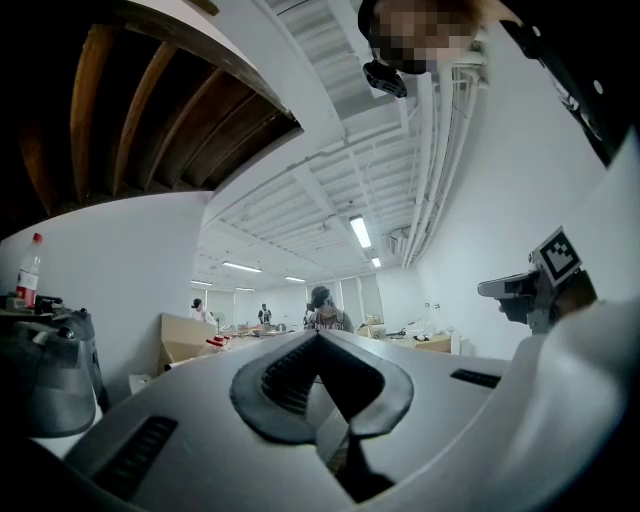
What's the depth of point column 387, row 212 in this frame?
Answer:
About 2.45 metres.
What's the depth of point column 220, row 208 in this frame?
Answer:
About 1.60 metres.
What's the depth of point column 251, row 267 in this frame?
Answer:
About 3.99 metres.
What's the depth of point column 373, row 261 in this frame?
Answer:
About 4.30 metres.
What's the depth of point column 361, row 227 in this frame?
Answer:
About 2.15 metres.
